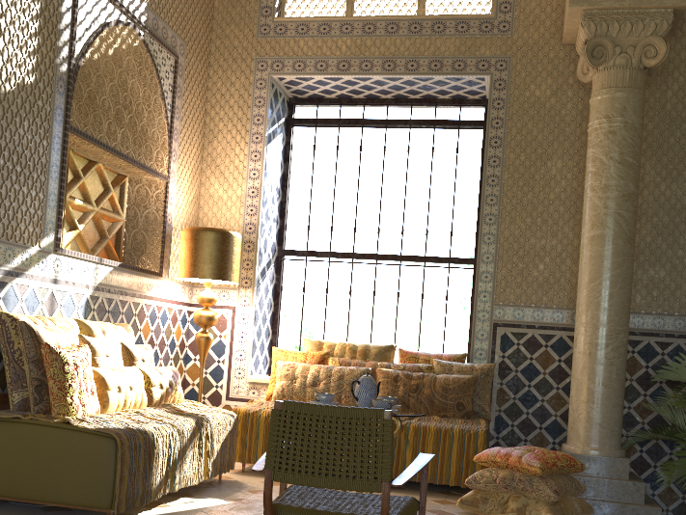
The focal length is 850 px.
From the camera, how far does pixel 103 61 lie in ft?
28.3

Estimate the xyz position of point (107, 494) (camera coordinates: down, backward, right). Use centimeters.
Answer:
(179, -629, -178)

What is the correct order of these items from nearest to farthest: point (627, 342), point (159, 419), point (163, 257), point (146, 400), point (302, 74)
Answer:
point (159, 419) < point (146, 400) < point (627, 342) < point (163, 257) < point (302, 74)

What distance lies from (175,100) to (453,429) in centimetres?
509

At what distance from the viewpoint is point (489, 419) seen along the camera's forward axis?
9.80 meters

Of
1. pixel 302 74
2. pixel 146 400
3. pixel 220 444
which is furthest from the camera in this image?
pixel 302 74

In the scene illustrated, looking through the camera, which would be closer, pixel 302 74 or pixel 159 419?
pixel 159 419

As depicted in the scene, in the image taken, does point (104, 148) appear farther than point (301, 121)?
No

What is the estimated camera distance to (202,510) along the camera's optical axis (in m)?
7.19

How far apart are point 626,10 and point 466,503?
218 inches

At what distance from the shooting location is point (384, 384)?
388 inches

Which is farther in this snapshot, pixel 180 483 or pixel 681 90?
pixel 681 90

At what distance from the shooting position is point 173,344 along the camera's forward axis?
1065cm

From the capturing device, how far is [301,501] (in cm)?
451

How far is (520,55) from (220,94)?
3.85 meters

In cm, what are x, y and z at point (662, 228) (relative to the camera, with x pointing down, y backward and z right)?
(-33, -1022, 374)

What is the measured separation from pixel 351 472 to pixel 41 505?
3.85m

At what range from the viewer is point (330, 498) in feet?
15.3

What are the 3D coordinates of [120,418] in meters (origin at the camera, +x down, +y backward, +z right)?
(1.36, -7.10, -1.89)

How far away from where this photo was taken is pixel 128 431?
6544 millimetres

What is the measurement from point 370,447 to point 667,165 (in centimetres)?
742

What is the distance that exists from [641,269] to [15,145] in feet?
23.0

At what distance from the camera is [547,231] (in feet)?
34.3
